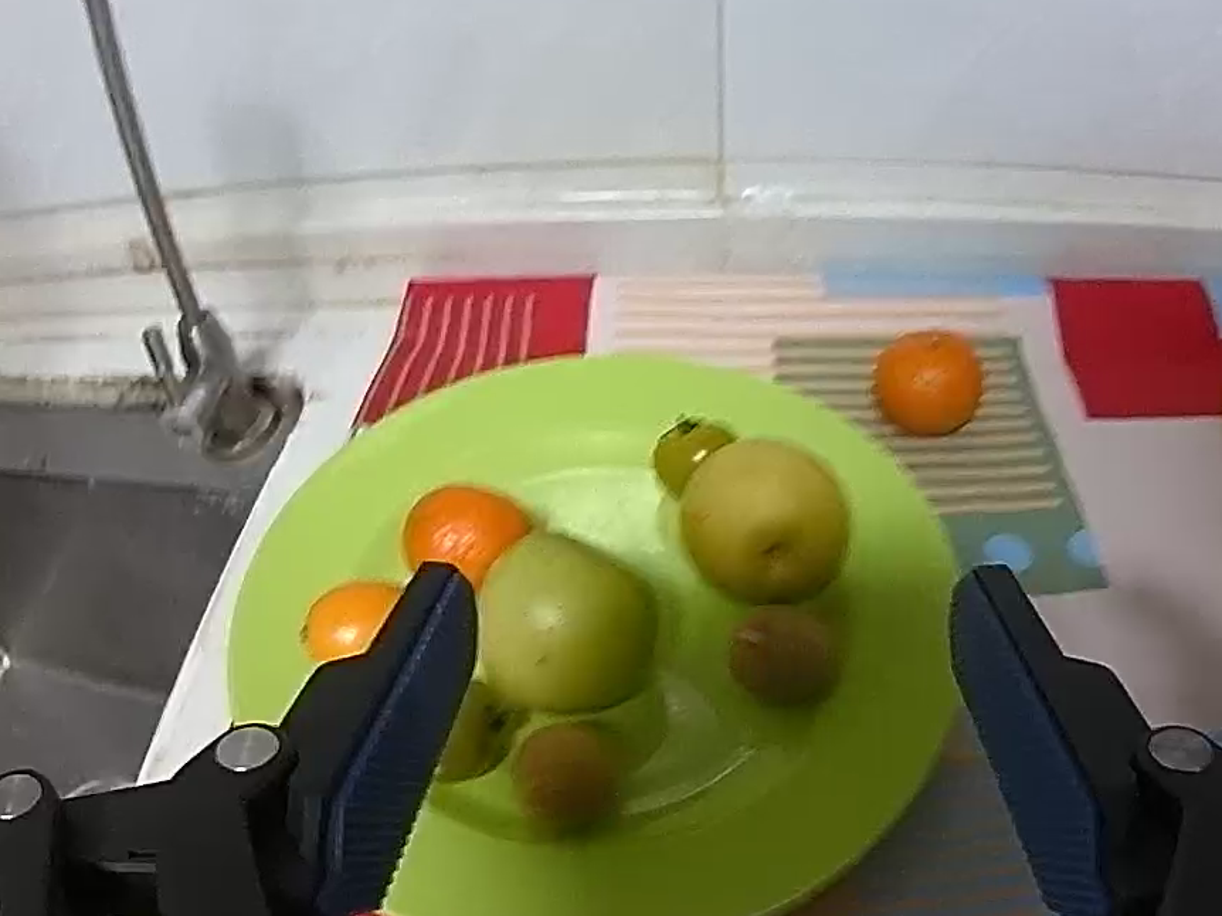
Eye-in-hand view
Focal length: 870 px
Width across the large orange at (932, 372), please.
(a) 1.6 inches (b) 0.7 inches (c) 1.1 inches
a
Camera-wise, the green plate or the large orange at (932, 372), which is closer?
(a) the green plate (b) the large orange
a
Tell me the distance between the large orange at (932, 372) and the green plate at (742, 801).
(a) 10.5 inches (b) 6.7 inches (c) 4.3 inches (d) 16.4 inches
b
